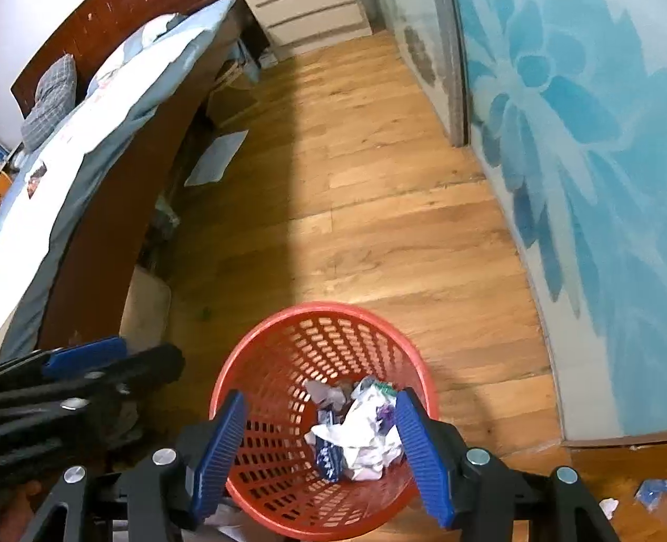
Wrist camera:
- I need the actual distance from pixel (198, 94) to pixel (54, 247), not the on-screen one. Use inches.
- 26.2 inches
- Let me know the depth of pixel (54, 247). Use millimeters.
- 306 millimeters
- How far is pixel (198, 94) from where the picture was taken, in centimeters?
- 77.5 centimeters
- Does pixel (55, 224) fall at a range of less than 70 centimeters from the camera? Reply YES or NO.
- YES
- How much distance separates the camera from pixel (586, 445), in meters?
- 0.342 meters
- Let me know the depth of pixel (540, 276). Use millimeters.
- 515 millimeters
